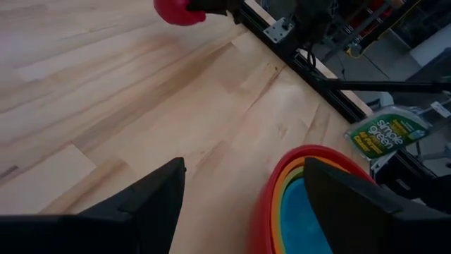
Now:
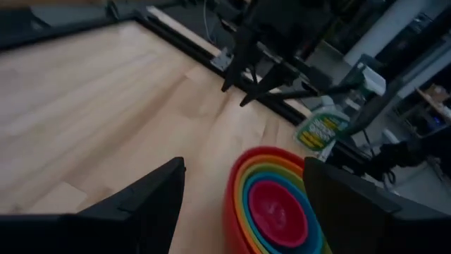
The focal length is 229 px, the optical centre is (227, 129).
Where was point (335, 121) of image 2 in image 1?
[408, 127]
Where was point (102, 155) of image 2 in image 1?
[121, 120]
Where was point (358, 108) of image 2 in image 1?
[447, 115]
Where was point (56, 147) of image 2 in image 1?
[71, 102]
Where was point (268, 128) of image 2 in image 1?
[317, 119]
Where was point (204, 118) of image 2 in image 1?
[245, 96]
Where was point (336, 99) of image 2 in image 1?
[415, 99]
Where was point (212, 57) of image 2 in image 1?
[265, 25]
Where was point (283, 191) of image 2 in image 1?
hidden
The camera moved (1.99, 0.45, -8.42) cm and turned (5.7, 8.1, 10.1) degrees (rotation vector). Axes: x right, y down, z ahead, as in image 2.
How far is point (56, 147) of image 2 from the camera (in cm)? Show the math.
In image 1: (71, 102)
Lens distortion: small
With the camera's turn undone = (71, 102) rotated by (-5.7, -8.1, -10.1) degrees = (18, 157)
Shift in x = 18 − 56 = -38 px
Pixels from centre = 18 − 227 = -209 px
Depth = (focal length × move right − pixels from centre × move ahead) ÷ shift = (229 × 1.99 − (-209) × (-8.42)) ÷ (-38) = (455.71 − 1759.78) ÷ (-38) = -1304.07 ÷ (-38) = 34.3 cm
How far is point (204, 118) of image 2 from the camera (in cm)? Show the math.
In image 1: (245, 96)
Lens distortion: small
With the camera's turn undone = (245, 96) rotated by (-5.7, -8.1, -10.1) degrees = (209, 119)
Shift in x = 209 − 204 = 5 px, too small to triangulate
Depth ≈ 56.7 cm
